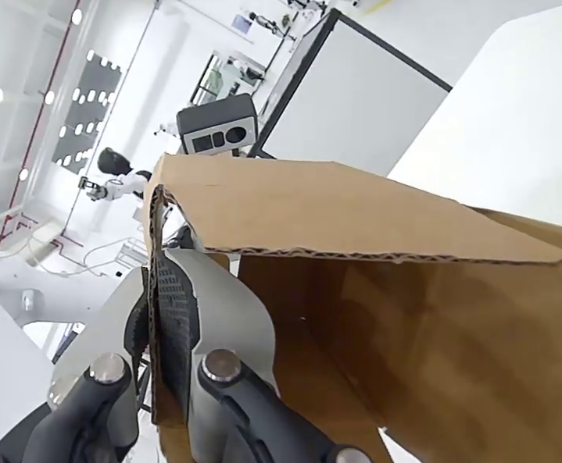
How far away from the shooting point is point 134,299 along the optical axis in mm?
104

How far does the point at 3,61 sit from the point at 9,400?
628.0 cm

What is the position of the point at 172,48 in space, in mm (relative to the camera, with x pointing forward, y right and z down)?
(6597, -1894, -3179)

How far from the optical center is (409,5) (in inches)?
152.00

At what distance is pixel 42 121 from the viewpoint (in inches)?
238.61

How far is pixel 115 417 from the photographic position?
0.073 meters

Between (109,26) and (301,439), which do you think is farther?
(109,26)

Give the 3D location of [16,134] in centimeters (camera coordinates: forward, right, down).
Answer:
(548.3, -424.7, -163.3)

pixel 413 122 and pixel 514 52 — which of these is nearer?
pixel 514 52

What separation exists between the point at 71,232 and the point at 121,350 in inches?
280.20

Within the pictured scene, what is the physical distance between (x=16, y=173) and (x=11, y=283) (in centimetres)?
679.9

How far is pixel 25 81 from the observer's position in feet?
17.500

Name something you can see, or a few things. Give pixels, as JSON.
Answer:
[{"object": "carton", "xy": [445, 345]}]

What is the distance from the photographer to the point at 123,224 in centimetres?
600.8

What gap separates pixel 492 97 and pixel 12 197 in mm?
7207

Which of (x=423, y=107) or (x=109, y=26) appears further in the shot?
(x=109, y=26)

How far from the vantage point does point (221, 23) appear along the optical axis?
6621 millimetres

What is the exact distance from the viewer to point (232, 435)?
73 millimetres
